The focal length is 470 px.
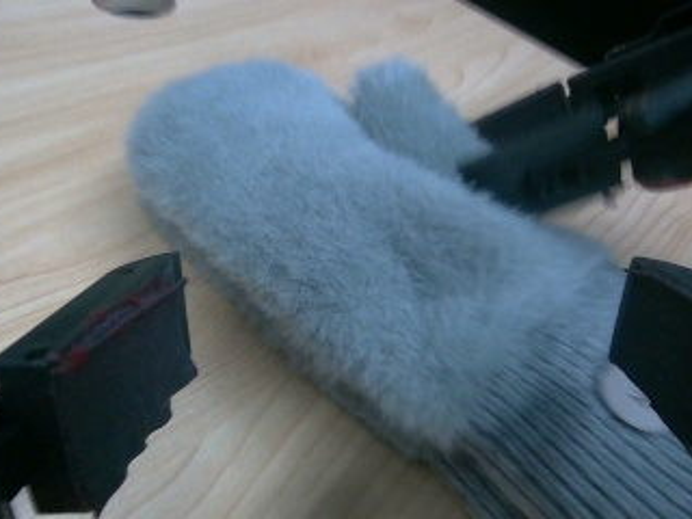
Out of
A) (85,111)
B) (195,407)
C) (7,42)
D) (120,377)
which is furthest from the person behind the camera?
(7,42)

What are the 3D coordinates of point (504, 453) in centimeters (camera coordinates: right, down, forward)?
(4.5, 5.4, 13.0)

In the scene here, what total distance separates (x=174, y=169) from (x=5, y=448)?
109mm

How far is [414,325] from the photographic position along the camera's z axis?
0.425 feet

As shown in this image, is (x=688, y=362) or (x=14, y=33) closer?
(x=688, y=362)

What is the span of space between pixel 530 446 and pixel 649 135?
8.8 centimetres

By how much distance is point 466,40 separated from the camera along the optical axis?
1.178 feet

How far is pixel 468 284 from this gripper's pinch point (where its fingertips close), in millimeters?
27

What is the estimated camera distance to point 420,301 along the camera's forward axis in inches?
5.15

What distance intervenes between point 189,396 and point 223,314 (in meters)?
0.032

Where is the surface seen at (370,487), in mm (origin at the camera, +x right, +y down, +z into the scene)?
(8, 70, 142)

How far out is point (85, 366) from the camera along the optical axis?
0.063m

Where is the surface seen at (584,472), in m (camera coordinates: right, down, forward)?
(0.065, 0.057, 0.124)

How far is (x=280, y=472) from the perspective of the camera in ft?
0.461

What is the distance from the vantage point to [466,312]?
12.9 cm

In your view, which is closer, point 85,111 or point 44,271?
point 44,271

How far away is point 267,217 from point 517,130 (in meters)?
0.100

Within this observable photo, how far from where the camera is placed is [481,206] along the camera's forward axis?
0.132m

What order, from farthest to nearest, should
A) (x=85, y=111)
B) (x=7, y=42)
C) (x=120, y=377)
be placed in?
(x=7, y=42) > (x=85, y=111) > (x=120, y=377)

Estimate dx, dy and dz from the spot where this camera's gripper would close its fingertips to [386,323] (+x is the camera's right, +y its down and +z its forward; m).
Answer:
(-0.001, 0.010, 0.017)

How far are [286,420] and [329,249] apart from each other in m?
0.058

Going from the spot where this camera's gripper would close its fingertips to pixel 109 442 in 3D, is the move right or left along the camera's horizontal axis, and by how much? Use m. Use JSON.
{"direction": "left", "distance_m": 0.047}

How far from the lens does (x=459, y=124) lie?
15.5 centimetres

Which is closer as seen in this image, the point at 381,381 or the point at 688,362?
the point at 688,362

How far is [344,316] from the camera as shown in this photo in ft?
0.430

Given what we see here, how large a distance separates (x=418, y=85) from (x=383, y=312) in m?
0.081

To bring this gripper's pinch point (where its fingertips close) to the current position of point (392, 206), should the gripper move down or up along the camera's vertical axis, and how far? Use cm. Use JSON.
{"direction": "up", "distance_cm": 2.3}
